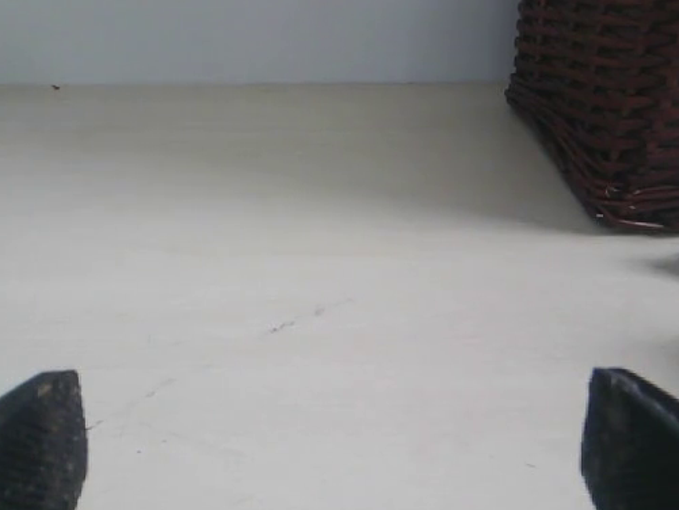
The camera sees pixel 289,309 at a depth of 388 mm.
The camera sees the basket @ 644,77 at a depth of 400 mm.
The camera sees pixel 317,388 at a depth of 340 mm.
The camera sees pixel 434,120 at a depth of 597 mm.
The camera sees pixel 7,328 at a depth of 374 mm.
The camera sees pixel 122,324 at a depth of 378 mm.
